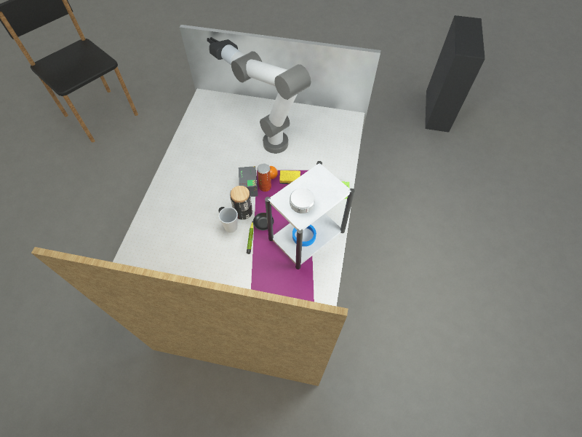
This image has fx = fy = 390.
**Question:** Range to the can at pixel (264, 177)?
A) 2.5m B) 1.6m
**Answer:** B

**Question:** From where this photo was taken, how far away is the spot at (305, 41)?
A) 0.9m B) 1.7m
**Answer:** B

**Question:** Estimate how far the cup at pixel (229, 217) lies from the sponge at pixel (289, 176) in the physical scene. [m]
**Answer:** 0.3m

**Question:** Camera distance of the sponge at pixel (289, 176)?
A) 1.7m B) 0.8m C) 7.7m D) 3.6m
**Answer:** A

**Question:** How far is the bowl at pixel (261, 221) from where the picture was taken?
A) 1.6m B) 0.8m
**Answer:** A

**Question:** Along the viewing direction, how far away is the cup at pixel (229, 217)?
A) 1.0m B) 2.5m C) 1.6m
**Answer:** C

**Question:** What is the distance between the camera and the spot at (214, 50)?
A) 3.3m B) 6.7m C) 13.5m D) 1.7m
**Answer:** D

